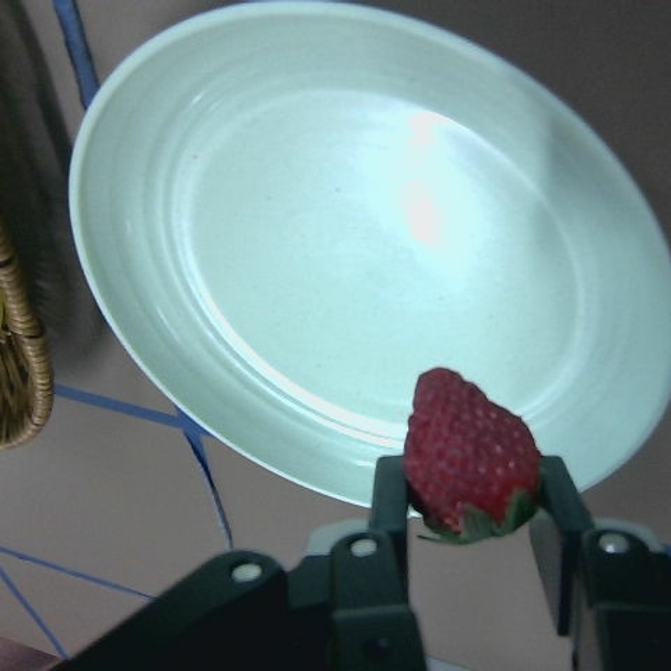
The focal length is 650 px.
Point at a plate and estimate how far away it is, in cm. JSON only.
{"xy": [316, 252], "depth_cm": 22.0}
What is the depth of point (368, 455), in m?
0.272
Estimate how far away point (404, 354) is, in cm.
24.0
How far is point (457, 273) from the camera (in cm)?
21.1
